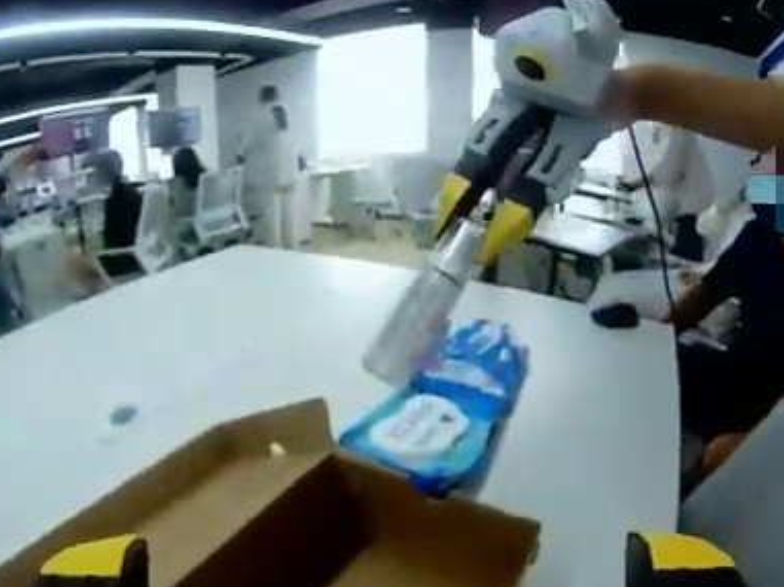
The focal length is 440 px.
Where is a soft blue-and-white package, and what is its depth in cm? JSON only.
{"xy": [480, 371], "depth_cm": 48.8}
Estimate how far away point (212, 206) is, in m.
3.029
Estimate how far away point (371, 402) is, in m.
0.510
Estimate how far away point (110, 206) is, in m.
2.142
